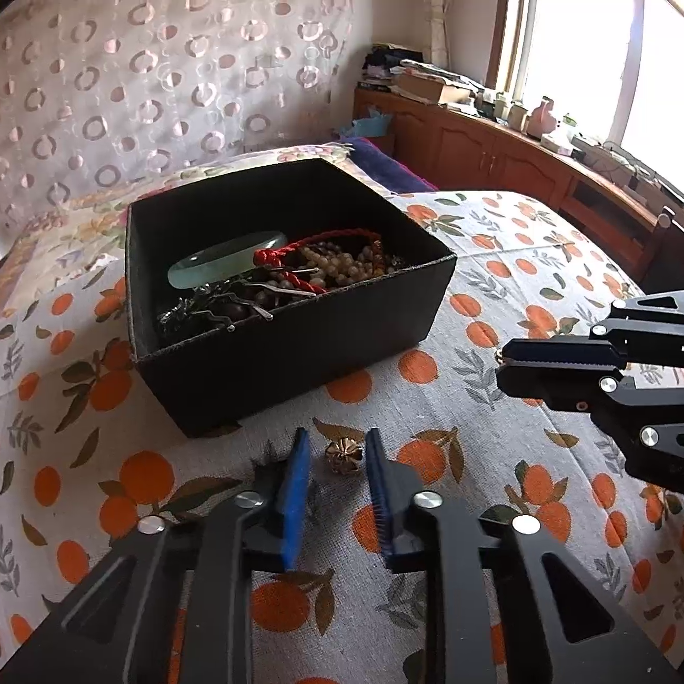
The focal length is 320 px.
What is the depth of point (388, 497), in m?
0.080
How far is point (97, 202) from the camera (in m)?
0.835
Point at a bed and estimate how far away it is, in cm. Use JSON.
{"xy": [444, 411], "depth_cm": 14.5}
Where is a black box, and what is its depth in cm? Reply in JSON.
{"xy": [287, 337], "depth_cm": 10.7}
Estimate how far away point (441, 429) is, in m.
0.139
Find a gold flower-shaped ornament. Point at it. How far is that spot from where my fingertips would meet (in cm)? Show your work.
Where the fingertips would meet: pixel (337, 442), depth ~ 13.1 cm
Gold flower-shaped ornament: pixel (343, 456), depth ~ 12.1 cm
Ahead = object depth - fingertip depth = 12.1 - 13.1 = -1.0 cm
Right of the fingertips ~ 0.2 cm
Down from the fingertips ~ 0.3 cm
Total distance = sqrt(ahead**2 + right**2 + down**2) = sqrt((-1.0)**2 + 0.2**2 + 0.3**2) = 1.1 cm
